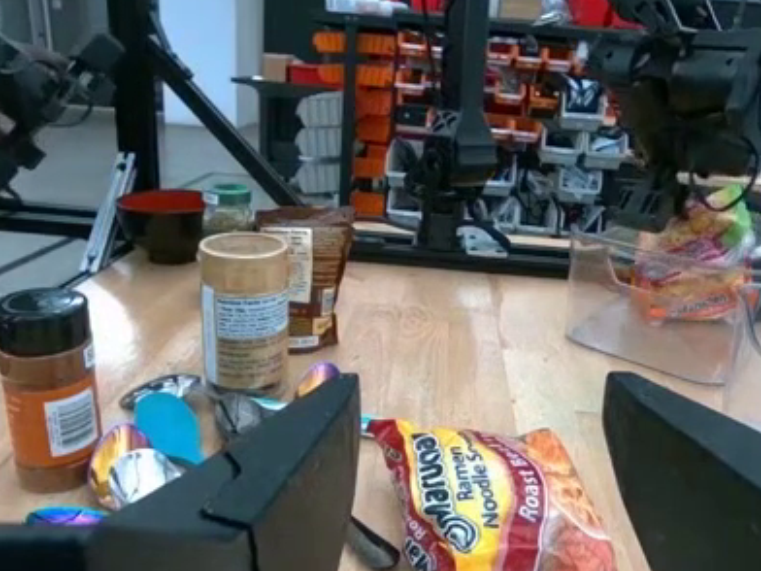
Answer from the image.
Question: does the tool need to go right to center on the packet located at (315, 228)
Answer: No.

Question: Robot self-check: advance 200mm in gripper direction; still short of the packet located at (315, 228)?
Answer: Yes.

